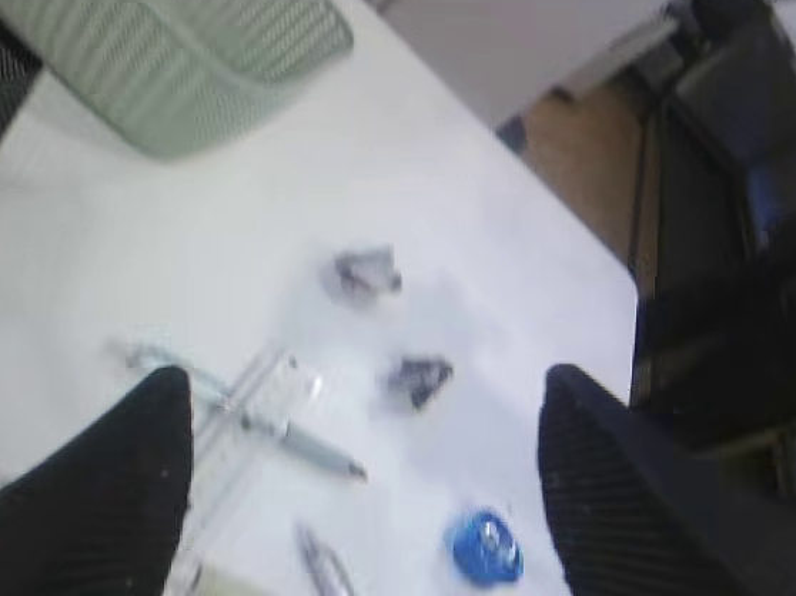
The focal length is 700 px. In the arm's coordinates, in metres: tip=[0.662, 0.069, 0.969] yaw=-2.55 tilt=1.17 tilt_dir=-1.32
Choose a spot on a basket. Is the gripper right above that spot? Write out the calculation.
Basket: pixel (140, 43)
Going straight down, the gripper lands: below the image
Error right in the image: about -0.023 m
Error up in the image: about 0.238 m
Image right, in the arm's axes = (cos(yaw), sin(yaw)) = (cos(-2.55), sin(-2.55)) = (-0.830, -0.558)
Image up, in the arm's axes = (-sin(yaw), cos(yaw)) = (0.558, -0.830)
Move = error right * image right + error up * image up = -0.023 * (-0.830, -0.558) + 0.238 * (0.558, -0.830) = (0.152, -0.185) m
Target = tip + move = (0.662, 0.069) + (0.152, -0.185) = (0.814, -0.116) m
Length of the move = sqrt(0.152^2 + (-0.185)^2) = 0.239 m
Lined up (within 0.02 m)? 0.239 >= 0.02, so no
